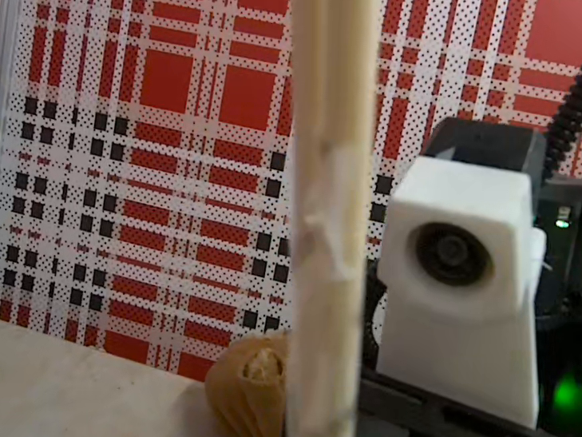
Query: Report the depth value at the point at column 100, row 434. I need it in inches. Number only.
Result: 21.1
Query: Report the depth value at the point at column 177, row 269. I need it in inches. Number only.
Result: 29.4
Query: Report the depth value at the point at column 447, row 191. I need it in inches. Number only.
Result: 4.9
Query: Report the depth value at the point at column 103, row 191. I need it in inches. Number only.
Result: 29.7
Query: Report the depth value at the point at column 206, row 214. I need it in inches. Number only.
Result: 28.6
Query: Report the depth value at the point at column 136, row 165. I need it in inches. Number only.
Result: 29.1
